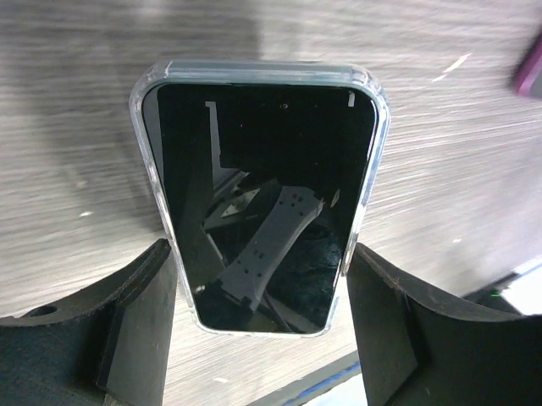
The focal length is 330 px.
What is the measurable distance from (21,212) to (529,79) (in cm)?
27.4

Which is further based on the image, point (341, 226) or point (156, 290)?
point (341, 226)

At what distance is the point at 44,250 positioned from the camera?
13.0 centimetres

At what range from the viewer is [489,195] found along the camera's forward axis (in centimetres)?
32.6

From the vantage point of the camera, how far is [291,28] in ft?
0.40

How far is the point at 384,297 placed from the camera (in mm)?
98

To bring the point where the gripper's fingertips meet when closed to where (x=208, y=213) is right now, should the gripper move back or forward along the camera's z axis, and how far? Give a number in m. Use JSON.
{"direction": "back", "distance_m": 0.028}

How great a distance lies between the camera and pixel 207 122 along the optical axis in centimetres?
9.8

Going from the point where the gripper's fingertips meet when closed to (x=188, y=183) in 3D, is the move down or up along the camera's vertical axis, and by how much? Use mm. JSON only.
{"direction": "up", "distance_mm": 25}

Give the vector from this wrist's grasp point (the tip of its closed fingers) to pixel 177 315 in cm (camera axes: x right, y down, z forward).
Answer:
(-5.4, 4.9, 5.2)

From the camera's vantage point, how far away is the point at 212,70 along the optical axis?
0.09m

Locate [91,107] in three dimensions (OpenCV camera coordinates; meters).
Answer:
(-0.058, -0.031, 0.106)

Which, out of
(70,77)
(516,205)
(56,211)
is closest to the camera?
(70,77)

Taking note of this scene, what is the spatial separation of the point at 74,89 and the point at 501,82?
0.24 metres

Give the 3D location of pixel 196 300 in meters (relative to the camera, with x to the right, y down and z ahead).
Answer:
(-0.037, 0.047, 0.163)

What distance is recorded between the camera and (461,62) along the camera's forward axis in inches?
7.03

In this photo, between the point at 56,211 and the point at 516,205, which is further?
the point at 516,205

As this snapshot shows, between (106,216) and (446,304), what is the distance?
0.12 m

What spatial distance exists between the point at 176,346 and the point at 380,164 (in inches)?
7.05

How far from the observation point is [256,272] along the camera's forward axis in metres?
0.15

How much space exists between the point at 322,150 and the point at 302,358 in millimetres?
321

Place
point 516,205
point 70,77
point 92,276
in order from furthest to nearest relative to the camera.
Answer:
1. point 516,205
2. point 92,276
3. point 70,77

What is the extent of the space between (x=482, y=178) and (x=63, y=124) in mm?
314

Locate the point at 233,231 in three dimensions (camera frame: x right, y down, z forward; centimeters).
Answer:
(-1.5, 1.0, 12.9)

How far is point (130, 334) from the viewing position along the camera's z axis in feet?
0.29

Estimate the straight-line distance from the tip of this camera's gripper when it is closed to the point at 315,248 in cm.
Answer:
2.5

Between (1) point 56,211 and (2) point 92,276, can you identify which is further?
(2) point 92,276
